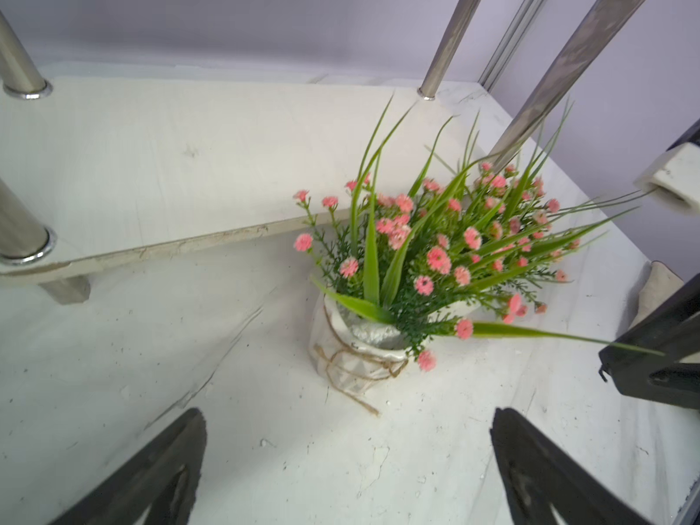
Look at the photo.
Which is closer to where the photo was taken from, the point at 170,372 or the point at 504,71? That would be the point at 170,372.
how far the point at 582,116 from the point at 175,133 My estimate is 29.1 in.
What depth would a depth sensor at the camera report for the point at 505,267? 7.4 in.
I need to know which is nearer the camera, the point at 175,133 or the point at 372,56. The point at 175,133, it seems.
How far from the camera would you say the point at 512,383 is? Around 12.2 in.
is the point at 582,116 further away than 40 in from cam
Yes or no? No.
